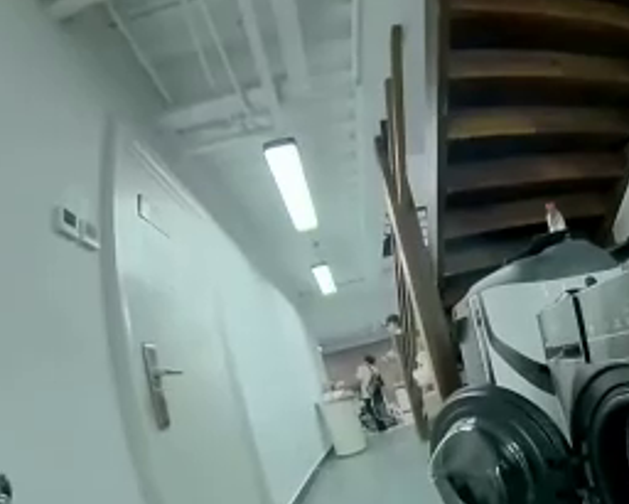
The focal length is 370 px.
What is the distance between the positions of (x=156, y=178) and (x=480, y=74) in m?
1.72

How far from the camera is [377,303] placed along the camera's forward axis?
4548 millimetres

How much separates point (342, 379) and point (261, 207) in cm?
217.7

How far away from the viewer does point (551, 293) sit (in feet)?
3.35

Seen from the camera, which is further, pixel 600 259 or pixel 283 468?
pixel 283 468

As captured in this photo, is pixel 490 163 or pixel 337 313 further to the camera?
pixel 337 313

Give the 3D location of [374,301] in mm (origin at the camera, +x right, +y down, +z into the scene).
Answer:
(727, 594, 4560)

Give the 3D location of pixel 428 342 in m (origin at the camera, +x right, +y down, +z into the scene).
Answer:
(0.680, 0.540, 2.129)

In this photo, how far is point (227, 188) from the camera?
3345 mm

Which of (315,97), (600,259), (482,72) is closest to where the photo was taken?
(600,259)

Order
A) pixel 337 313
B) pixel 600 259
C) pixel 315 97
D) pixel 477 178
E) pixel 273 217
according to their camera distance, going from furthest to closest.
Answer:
pixel 337 313 → pixel 273 217 → pixel 315 97 → pixel 477 178 → pixel 600 259

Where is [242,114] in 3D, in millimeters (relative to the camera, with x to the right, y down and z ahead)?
(-463, -851, 2429)

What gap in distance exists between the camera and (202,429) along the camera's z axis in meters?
1.77

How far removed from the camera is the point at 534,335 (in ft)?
3.34

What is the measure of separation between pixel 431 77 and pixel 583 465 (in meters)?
1.67

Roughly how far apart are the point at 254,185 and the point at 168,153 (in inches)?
42.40

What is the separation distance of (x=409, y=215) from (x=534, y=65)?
1.16m

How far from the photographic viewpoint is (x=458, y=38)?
157.6 centimetres

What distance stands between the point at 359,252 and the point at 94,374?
3652mm

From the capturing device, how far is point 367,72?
7.063 ft

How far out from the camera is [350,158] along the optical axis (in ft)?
10.69

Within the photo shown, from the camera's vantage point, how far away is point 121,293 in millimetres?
1474

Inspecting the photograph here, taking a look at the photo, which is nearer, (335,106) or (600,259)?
(600,259)
